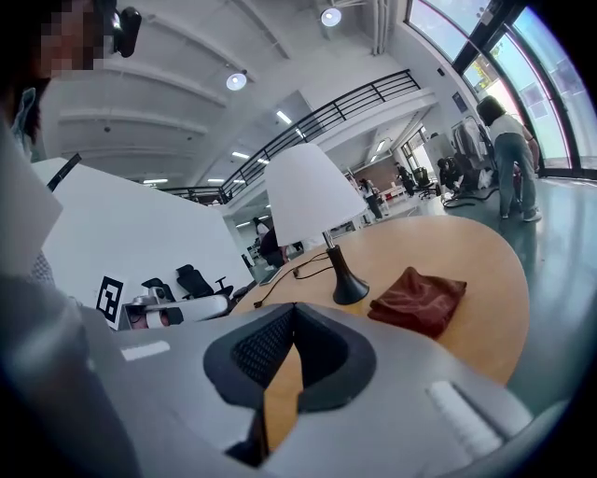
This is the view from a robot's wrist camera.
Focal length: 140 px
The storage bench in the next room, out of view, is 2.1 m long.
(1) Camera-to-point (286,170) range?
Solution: 0.234 metres.
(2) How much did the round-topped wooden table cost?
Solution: The photo can't tell us what the table cost.
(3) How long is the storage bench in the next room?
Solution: 2.1 m
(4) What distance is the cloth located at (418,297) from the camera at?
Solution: 0.183 metres.
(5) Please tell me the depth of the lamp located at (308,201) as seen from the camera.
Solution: 0.218 metres.
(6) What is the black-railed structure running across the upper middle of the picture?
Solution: A balcony or mezzanine railing
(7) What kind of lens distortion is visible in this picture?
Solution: Fisheye, with dark rounded corners
